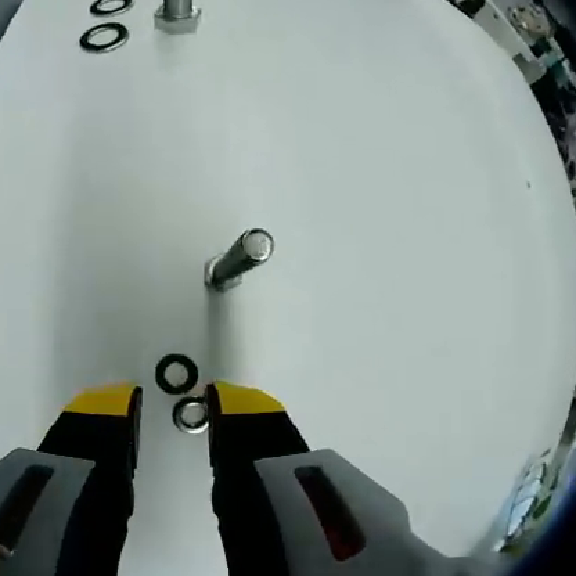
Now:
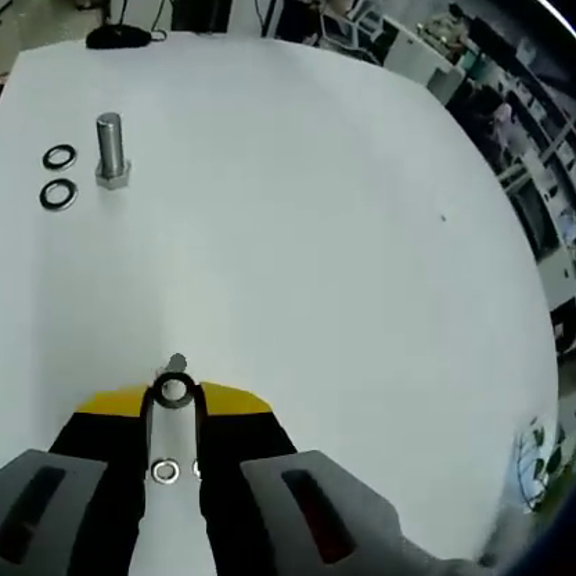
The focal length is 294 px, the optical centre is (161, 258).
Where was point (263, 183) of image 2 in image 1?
[360, 67]
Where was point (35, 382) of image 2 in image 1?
[36, 258]
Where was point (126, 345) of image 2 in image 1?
[171, 216]
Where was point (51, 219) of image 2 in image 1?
[93, 61]
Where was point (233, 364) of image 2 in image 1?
[314, 271]
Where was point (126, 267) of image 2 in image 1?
[185, 117]
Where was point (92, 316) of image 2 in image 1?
[128, 172]
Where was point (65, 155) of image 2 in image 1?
[119, 4]
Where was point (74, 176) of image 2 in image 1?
[126, 21]
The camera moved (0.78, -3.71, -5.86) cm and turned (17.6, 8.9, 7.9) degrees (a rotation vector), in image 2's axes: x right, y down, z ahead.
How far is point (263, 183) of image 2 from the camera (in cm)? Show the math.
Same point in image 1: (360, 67)
Lens distortion: too large to triangulate
Estimated depth ≈ 27.5 cm
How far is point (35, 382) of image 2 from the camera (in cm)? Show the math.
Same point in image 1: (36, 258)
Lens distortion: too large to triangulate
Estimated depth ≈ 18.4 cm
